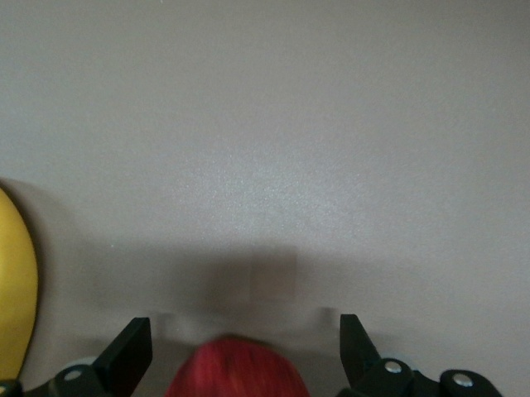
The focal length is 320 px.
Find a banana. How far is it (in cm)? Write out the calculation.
Location: (19, 277)
Edges: (19, 213), (19, 373)
Span in pixels = 373 - 213 = 160 px
True span ≈ 7.7 cm
Distance = focal length * true span / span in pixels = 320 * 7.7 / 160 = 15.4 cm
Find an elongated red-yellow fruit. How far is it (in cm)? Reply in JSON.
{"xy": [228, 367], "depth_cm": 13.1}
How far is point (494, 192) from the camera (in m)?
0.174
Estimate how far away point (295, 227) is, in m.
0.170
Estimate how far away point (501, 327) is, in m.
0.167
